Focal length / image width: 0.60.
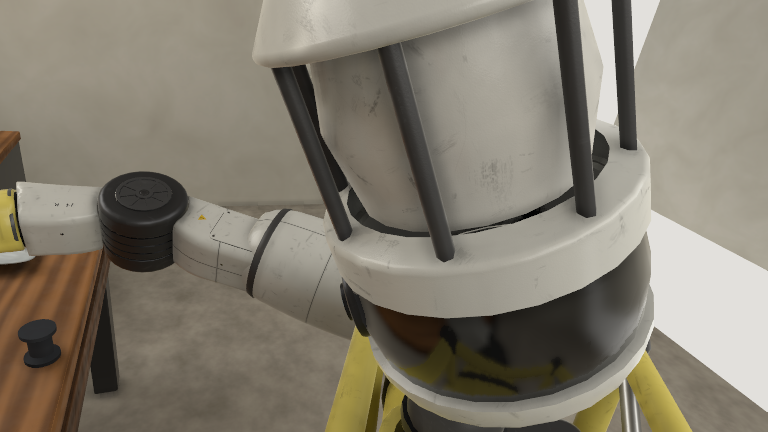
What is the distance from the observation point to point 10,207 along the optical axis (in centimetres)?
61.3

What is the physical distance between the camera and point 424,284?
19.5cm

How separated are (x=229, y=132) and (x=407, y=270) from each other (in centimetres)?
314.4

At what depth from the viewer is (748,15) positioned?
12.733 feet

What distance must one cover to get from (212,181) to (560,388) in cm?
326.4

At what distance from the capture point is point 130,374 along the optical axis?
6.160 feet

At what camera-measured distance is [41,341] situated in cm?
88.8

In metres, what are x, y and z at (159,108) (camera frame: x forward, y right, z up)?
(2.881, -1.388, 0.665)

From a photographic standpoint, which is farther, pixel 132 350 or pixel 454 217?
pixel 132 350

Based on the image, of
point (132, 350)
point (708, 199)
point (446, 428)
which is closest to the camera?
point (446, 428)

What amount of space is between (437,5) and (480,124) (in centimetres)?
4.9

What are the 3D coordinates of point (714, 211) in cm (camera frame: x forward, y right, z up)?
(417.6, 296.3, 4.0)

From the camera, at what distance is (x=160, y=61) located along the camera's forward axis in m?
2.77

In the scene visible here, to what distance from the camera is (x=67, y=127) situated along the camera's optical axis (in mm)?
2742

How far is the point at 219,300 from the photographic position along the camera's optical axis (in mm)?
2380

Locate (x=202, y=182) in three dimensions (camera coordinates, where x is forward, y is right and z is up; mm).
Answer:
(3190, -1243, 229)

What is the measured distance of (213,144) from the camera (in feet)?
10.18

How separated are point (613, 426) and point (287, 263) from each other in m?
1.98

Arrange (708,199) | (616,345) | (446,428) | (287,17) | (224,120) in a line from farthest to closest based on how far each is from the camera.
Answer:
(708,199)
(224,120)
(446,428)
(616,345)
(287,17)

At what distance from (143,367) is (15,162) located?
114.5cm

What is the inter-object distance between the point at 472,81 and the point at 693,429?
8.401 ft

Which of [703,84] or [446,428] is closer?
[446,428]

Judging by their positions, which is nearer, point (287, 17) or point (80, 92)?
point (287, 17)
